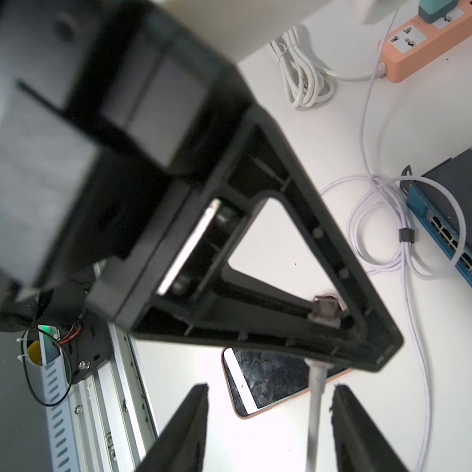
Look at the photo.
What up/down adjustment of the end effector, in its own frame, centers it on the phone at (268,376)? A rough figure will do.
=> Down by 17 centimetres
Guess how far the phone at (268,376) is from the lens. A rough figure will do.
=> Roughly 31 centimetres
